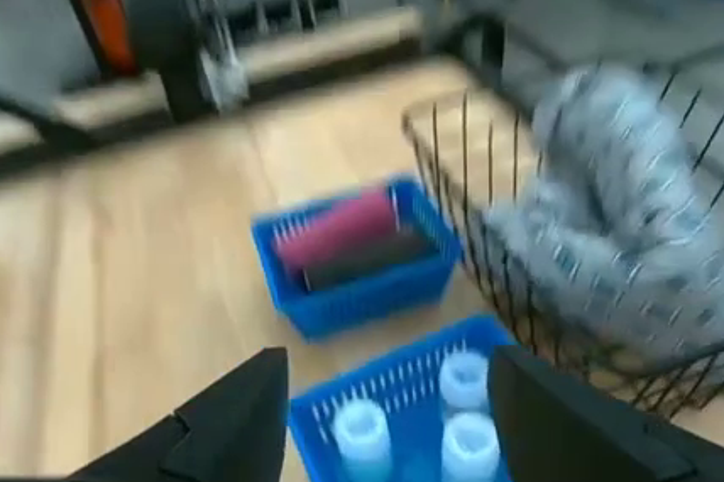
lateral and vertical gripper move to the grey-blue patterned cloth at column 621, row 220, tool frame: Right: 6.4 inches and down: 1.2 inches.
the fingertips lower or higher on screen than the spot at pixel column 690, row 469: Higher.
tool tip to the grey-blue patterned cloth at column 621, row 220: 11.2 inches.
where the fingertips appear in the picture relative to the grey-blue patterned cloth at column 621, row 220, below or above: Below.
